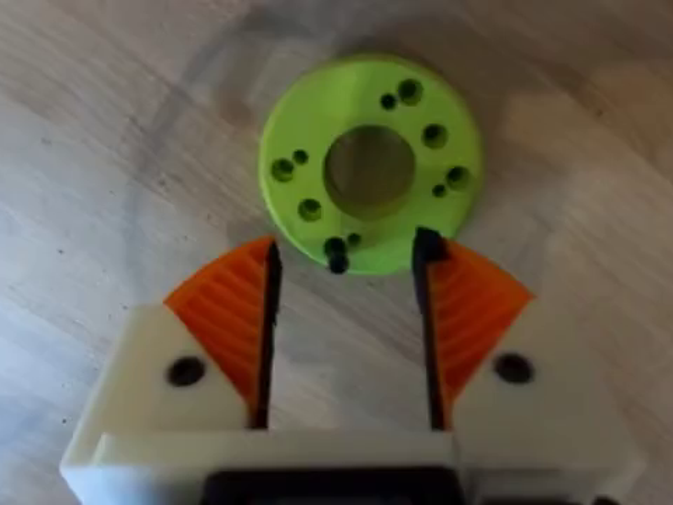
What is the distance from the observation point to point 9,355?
25.6cm

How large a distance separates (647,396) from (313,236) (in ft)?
0.611

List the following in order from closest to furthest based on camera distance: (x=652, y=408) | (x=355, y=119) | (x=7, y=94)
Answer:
1. (x=355, y=119)
2. (x=7, y=94)
3. (x=652, y=408)

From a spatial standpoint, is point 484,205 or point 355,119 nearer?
point 355,119

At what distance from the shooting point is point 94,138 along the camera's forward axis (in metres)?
0.221

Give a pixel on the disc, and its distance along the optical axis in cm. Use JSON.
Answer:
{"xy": [369, 163], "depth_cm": 21.4}

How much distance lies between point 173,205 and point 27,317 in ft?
0.313

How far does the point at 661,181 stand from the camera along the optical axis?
0.220 meters

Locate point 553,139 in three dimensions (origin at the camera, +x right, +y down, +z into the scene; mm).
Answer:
(91, -48, 216)

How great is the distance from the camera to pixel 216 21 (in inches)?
8.06

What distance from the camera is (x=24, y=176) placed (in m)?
0.227

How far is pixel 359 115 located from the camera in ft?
0.634

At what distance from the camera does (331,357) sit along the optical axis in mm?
252

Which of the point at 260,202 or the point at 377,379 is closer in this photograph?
the point at 260,202

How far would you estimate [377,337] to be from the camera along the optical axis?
248mm

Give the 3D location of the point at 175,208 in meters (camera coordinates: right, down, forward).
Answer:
(-0.072, -0.020, 0.230)

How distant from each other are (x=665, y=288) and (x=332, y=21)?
190 millimetres

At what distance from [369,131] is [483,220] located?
0.214 feet
